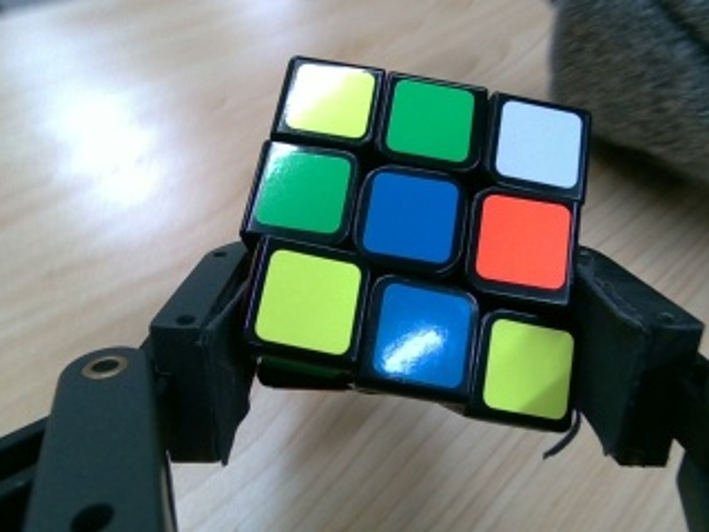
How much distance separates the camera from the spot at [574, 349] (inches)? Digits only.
3.1
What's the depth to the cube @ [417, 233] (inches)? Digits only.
3.1
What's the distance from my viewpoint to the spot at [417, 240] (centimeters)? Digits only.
7.9
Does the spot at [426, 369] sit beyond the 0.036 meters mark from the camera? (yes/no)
yes
